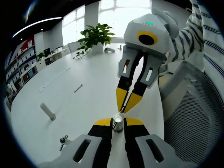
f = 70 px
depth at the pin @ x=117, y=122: 11.3 centimeters
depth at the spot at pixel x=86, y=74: 37.2 centimeters
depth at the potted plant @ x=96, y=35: 60.6 centimeters
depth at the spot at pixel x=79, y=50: 112.6 centimeters
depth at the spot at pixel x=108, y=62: 50.1 centimeters
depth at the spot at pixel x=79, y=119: 17.2 centimeters
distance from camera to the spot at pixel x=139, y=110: 20.3 centimeters
